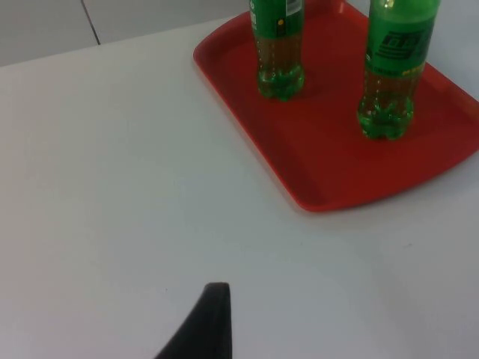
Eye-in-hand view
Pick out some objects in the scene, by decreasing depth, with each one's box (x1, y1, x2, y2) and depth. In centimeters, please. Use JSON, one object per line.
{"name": "red tray", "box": [194, 0, 479, 212], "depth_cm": 53.9}
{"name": "green plastic bottle", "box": [250, 0, 305, 100], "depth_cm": 50.1}
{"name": "green plastic bottle", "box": [358, 0, 440, 139], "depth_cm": 42.1}

